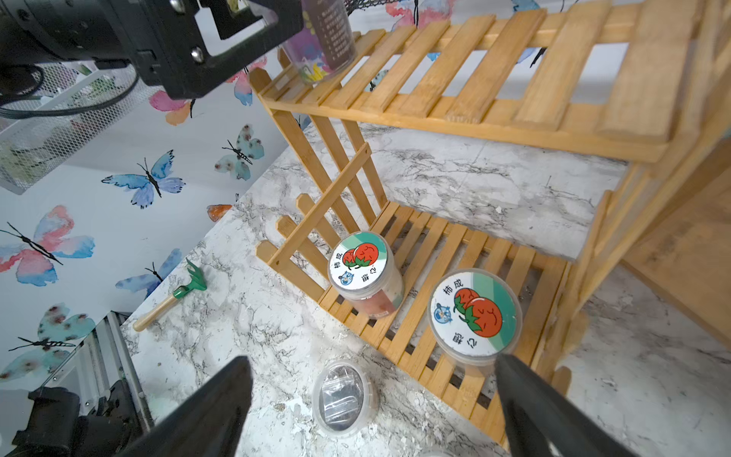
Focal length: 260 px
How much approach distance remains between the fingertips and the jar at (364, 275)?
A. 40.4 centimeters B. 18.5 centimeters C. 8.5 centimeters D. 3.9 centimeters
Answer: B
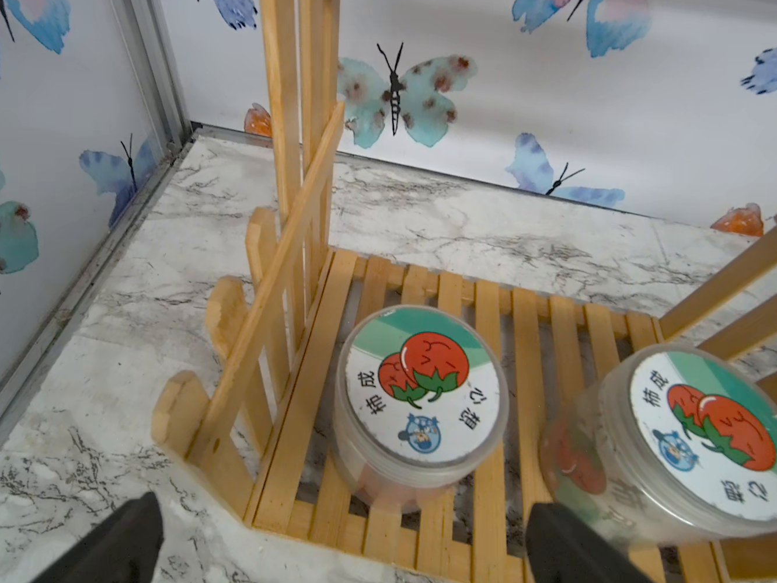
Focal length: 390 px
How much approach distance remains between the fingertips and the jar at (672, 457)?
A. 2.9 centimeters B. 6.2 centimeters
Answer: B
